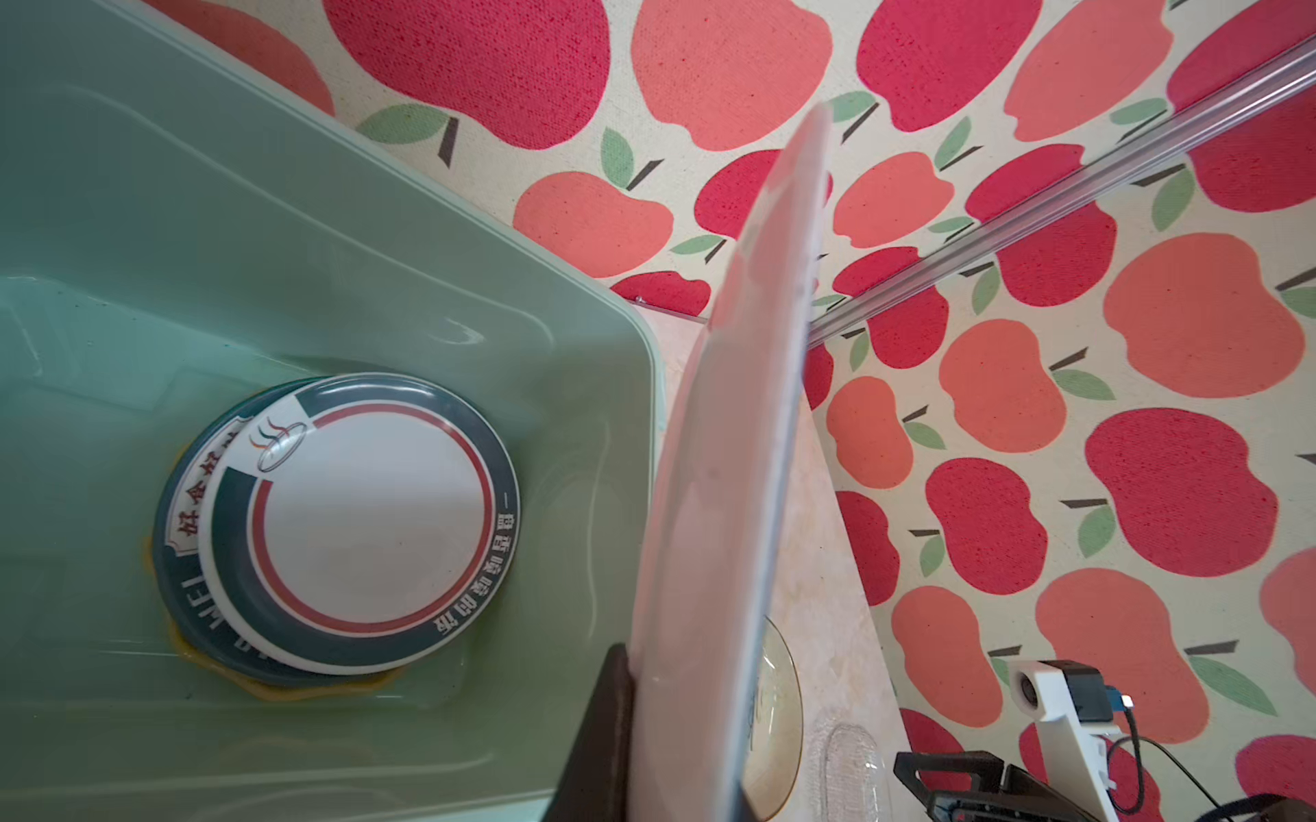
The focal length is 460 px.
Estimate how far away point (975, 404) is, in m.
0.703
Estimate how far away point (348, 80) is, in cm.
31.6
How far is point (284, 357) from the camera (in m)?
0.328
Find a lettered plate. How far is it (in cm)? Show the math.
Position in the image: (363, 506)
Edge pixels: (293, 391), (425, 654)
Apparent size = √((425 − 293)² + (654 − 391)²) = 294 px
Physical size ≈ 17.9 cm
Depth = focal length × physical size / apparent size = 460 × 17.9 / 294 = 28.0 cm
